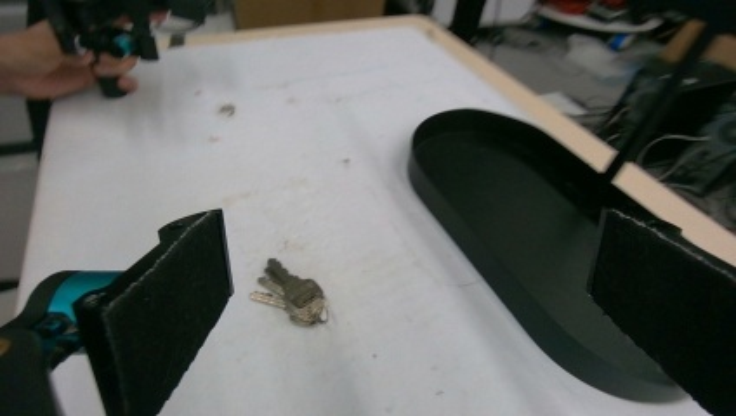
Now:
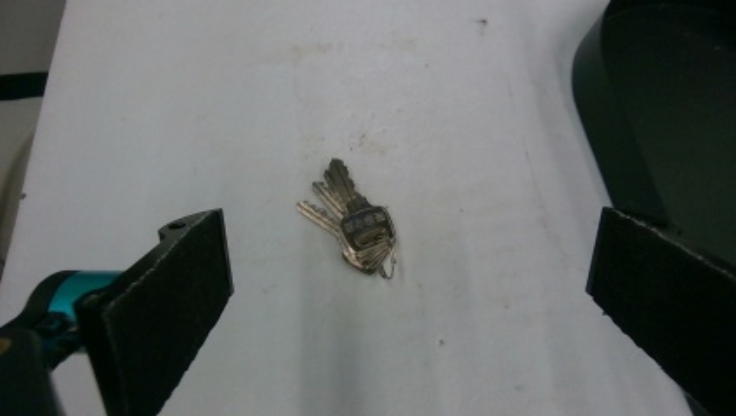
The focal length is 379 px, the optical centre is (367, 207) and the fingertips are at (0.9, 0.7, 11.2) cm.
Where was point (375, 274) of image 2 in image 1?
[316, 324]
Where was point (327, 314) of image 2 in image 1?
[288, 361]
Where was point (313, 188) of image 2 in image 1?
[259, 281]
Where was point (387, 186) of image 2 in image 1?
[310, 267]
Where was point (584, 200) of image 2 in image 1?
[437, 245]
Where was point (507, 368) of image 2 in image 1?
[423, 358]
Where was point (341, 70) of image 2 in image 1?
[260, 206]
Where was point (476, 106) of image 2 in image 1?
[355, 208]
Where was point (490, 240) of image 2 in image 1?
[387, 282]
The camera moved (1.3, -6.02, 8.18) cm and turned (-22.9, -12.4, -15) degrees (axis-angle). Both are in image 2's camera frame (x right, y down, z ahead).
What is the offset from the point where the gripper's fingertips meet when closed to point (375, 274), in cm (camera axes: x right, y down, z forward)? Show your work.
In image 1: (316, 324)
Lens distortion: small
Without the rotation = (316, 324) rotated by (22.9, 12.4, 15) degrees = (391, 164)
Parallax in y = 164 - 274 = -110 px
Pixels from centre = 164 - 207 = -43 px
Depth = (focal length * move down - pixels from centre * move ahead) / parallax = (379 * (-6.02) - (-43) * 8.18) / (-110) = (-2281.58 - (-351.74)) / (-110) = -1929.84 / (-110) = 17.5 cm
Right of the camera = (x - centre x) * depth / focal length = (375 - 367) * 17.5 / 379 = 0.4 cm
Down from the camera = (y - centre y) * depth / focal length = (274 - 207) * 17.5 / 379 = 3.1 cm
Offset = (right, down, depth) - fingertips = (0.4, 3.1, 17.5) - (0.9, 0.7, 11.2) = (-0.5, 2.4, 6.3) cm
Between the fingers? no
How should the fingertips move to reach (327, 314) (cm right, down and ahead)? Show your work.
In image 1: (288, 361)
Lens distortion: small
Without the rotation = (288, 361) rotated by (22.9, 12.4, 15) degrees = (359, 188)
Parallax in y = 188 - 314 = -126 px
Pixels from centre = 188 - 207 = -19 px
Depth = (focal length * move down - pixels from centre * move ahead) / parallax = (379 * (-6.02) - (-19) * 8.18) / (-126) = (-2281.58 - (-155.42)) / (-126) = -2126.16 / (-126) = 16.9 cm
Right of the camera = (x - centre x) * depth / focal length = (327 - 367) * 16.9 / 379 = -1.8 cm
Down from the camera = (y - centre y) * depth / focal length = (314 - 207) * 16.9 / 379 = 4.8 cm
Offset = (right, down, depth) - fingertips = (-1.8, 4.8, 16.9) - (0.9, 0.7, 11.2) = (-2.7, 4.1, 5.7) cm
Between the fingers? no
